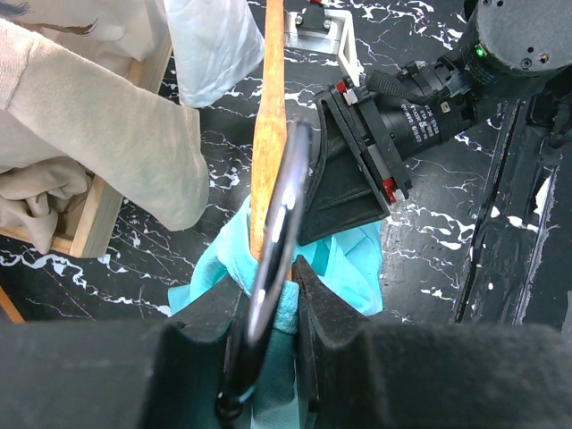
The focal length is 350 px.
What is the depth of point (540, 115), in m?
0.453
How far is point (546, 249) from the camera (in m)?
0.438
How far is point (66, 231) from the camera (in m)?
0.431
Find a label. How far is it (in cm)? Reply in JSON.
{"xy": [422, 121], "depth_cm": 23.8}
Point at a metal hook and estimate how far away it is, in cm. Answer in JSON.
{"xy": [248, 340], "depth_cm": 8.2}
